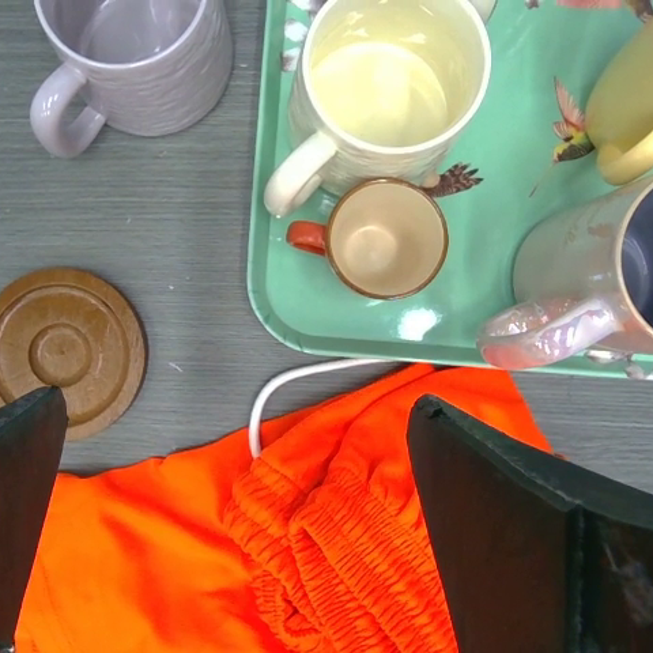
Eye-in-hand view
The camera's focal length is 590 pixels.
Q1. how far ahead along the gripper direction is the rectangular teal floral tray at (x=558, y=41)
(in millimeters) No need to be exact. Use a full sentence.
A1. The fingertips would draw even with the rectangular teal floral tray after a forward move of 289 mm.

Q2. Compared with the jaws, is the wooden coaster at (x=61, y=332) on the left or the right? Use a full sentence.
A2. To bring the tool in line with the wooden coaster at (x=61, y=332), nudge it left.

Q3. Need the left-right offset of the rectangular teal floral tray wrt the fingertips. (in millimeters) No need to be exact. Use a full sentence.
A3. The left/right gap between the gripper fingers and the rectangular teal floral tray measures 199 mm right.

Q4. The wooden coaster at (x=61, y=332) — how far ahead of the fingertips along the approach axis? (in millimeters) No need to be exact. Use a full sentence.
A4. Measured along the approach axis, the fingertips are short of the wooden coaster at (x=61, y=332) by 159 mm.

